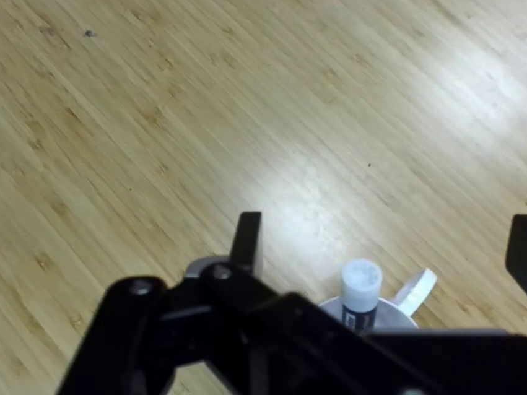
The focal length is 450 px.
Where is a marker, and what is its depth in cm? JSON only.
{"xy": [361, 273], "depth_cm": 20.2}
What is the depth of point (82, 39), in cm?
35.8
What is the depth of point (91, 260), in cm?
31.8
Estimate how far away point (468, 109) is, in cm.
33.7
